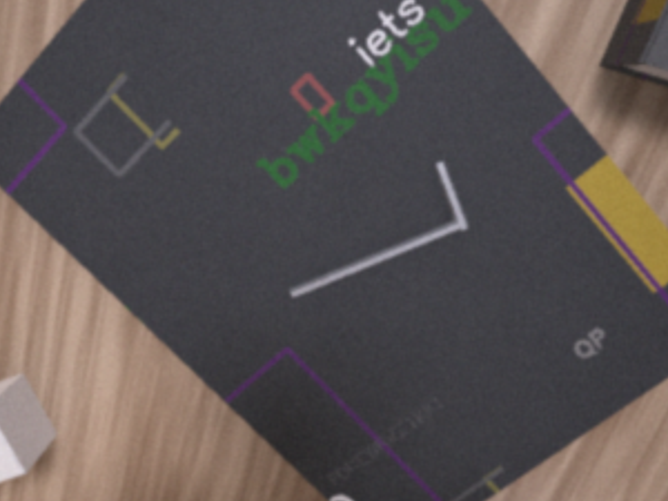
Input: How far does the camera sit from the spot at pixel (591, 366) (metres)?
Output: About 0.22 metres
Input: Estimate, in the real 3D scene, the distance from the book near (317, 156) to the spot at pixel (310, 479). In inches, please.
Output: About 5 inches
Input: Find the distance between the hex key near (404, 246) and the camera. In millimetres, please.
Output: About 203 millimetres
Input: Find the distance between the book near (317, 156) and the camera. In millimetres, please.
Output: About 198 millimetres
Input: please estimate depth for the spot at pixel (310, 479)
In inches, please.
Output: About 9 inches
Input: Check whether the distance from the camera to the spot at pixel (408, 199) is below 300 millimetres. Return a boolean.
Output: True
